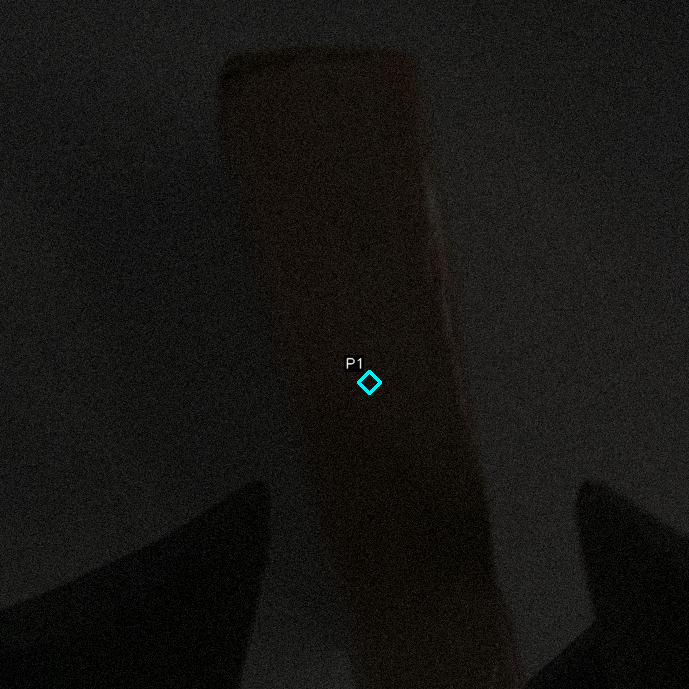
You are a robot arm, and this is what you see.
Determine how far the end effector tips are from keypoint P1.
Approx. 3.9 cm
